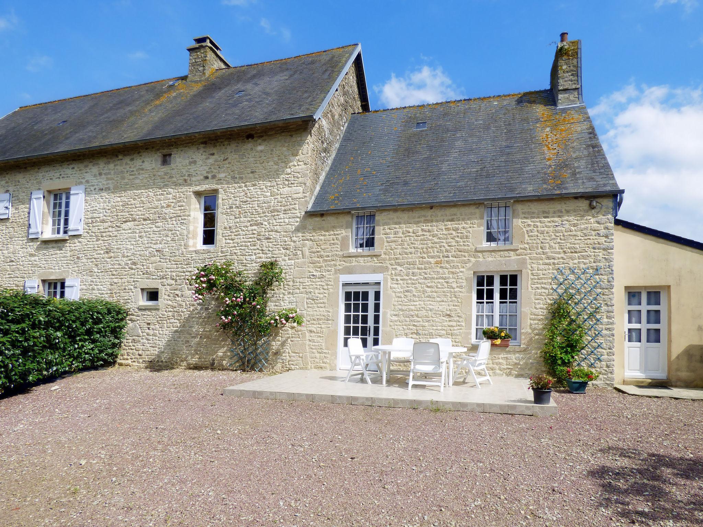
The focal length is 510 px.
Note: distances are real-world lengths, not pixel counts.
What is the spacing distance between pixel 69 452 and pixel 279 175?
6.64m

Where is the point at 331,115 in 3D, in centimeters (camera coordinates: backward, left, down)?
(-1151, 45, -335)

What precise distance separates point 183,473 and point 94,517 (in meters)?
0.87

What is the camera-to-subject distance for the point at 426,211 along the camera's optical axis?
9.48 metres

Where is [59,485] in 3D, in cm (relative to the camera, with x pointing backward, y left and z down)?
(-423, 243, 185)

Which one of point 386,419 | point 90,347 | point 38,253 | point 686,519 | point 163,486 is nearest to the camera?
point 686,519

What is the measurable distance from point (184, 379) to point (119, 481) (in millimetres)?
5047

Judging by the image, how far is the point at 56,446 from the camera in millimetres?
5344

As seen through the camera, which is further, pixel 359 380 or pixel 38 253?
pixel 38 253

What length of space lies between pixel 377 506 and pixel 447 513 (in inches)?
19.6

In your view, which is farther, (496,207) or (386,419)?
(496,207)

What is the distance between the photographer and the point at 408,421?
593 cm

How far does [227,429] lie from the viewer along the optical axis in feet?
18.8

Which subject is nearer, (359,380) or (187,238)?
(359,380)

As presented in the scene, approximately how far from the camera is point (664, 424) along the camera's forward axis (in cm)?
602

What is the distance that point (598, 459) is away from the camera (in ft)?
15.2

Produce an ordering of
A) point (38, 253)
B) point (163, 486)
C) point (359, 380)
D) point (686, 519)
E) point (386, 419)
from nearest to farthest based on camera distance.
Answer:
point (686, 519), point (163, 486), point (386, 419), point (359, 380), point (38, 253)

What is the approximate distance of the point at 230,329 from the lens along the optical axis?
33.6ft

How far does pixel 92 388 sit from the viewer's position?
8.45 m

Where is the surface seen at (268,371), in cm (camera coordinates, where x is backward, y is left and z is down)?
(-999, 162, 212)

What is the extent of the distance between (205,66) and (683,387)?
13.5 m

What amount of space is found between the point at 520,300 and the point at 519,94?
5404 millimetres

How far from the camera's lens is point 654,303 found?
905 centimetres
